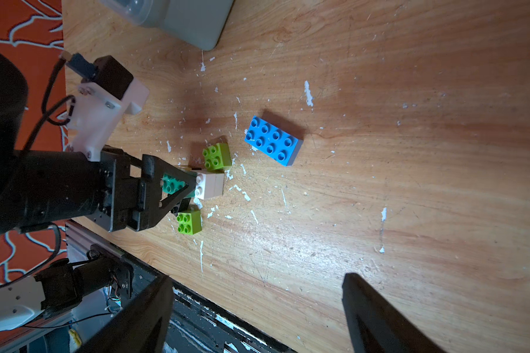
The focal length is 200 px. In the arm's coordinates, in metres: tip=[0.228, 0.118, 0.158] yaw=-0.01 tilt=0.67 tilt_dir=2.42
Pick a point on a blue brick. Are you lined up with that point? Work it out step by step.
Blue brick: at (279, 145)
Spot straight below the gripper: (326, 216)
Offset right in the picture ≈ -0.046 m
Offset up in the picture ≈ 0.074 m
Picture right, in the arm's axes = (cos(yaw), sin(yaw)) = (cos(-0.01), sin(-0.01)) = (1.000, -0.010)
Picture up, in the arm's axes = (-sin(yaw), cos(yaw)) = (0.010, 1.000)
Move = offset right × picture right + offset up × picture up = -0.046 × (1.000, -0.010) + 0.074 × (0.010, 1.000) = (-0.045, 0.074) m
New position = tip + move = (0.228, 0.118) + (-0.045, 0.074) = (0.183, 0.192) m
Length of the move = √((-0.045)² + 0.074²) = 0.087 m
Lined up (within 0.02 m)? 0.087 ≥ 0.02, so no
